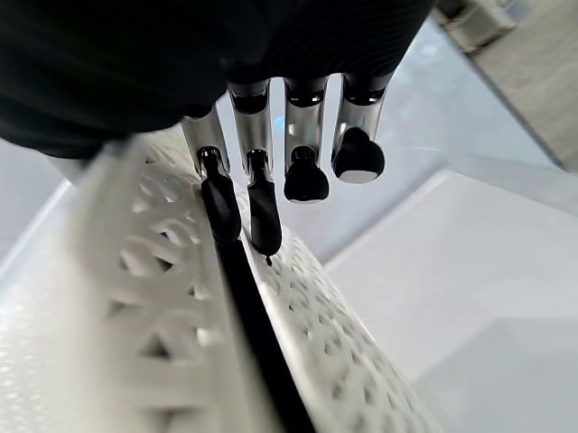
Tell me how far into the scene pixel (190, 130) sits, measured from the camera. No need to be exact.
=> Estimated at 0.10 metres.
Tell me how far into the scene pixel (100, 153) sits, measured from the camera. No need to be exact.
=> Estimated at 0.08 metres.
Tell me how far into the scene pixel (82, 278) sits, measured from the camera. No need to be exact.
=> Estimated at 0.06 metres.
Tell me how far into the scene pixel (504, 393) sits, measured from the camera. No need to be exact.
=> Estimated at 0.17 metres.
